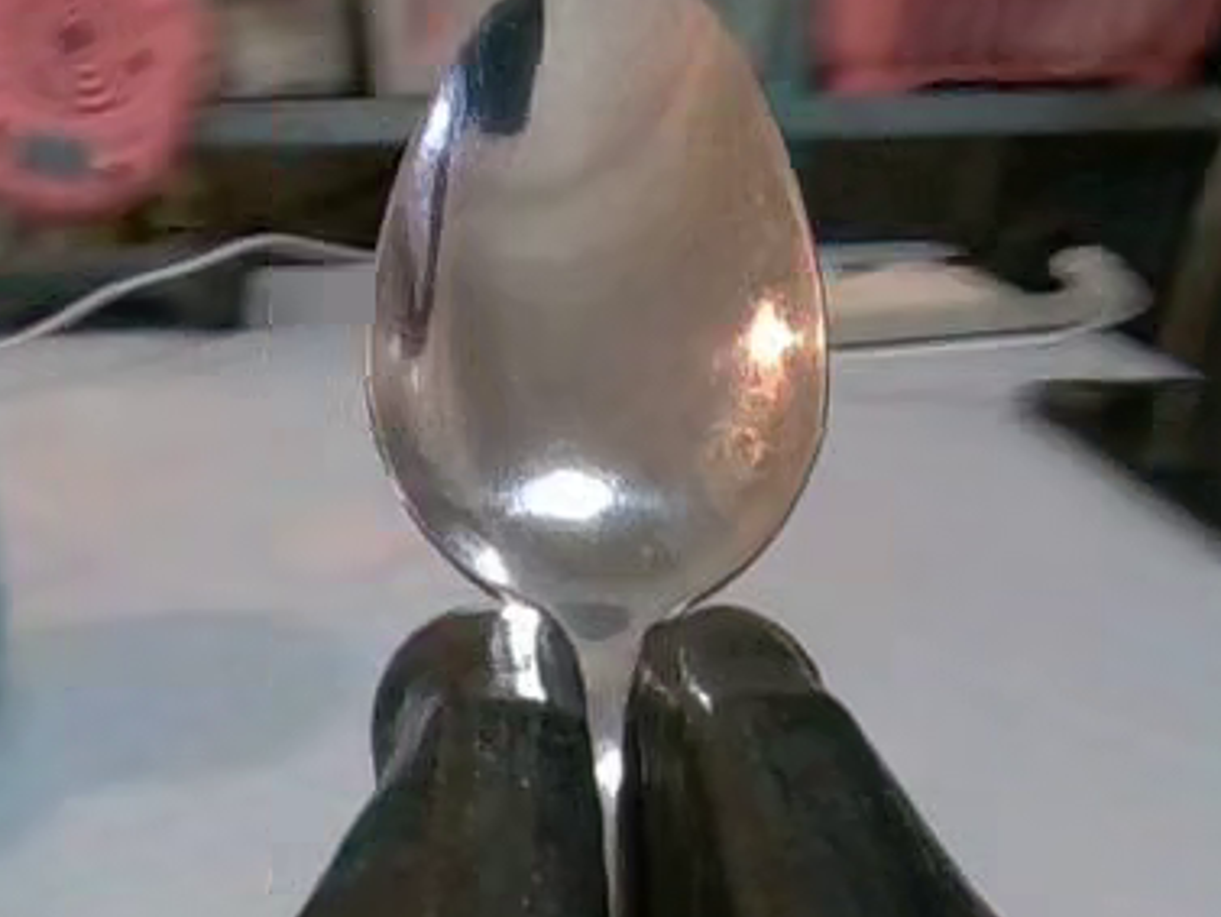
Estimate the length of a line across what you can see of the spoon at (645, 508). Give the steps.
Physical size ≈ 3.3 cm
Endpoints: (409, 508), (791, 508)
Size in pixels = 791 − 409 = 382 px
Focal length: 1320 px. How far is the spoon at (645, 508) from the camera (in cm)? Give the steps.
Depth = focal length × physical size ÷ size in pixels = 1320 × 3.3 ÷ 382 = 11.4 cm
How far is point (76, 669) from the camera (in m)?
0.329
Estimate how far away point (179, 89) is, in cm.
61.8
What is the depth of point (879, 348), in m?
0.570
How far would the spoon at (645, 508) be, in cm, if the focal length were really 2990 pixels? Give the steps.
Depth = focal length × physical size ÷ size in pixels = 2990 × 3.3 ÷ 382 = 25.8 cm
